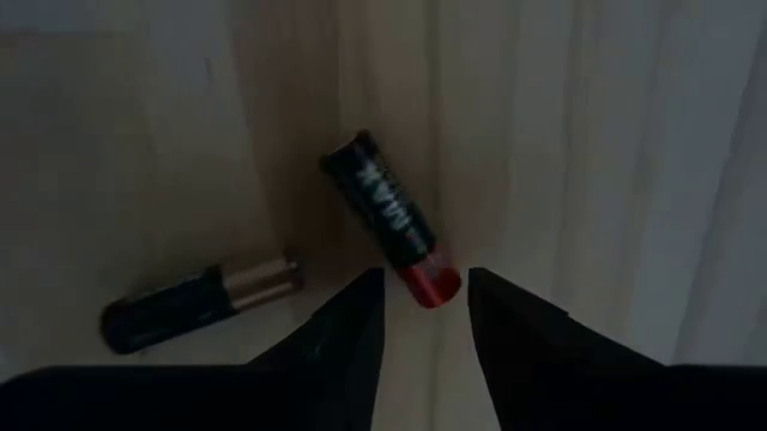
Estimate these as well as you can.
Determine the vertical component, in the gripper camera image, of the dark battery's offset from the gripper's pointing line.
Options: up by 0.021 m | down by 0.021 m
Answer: up by 0.021 m
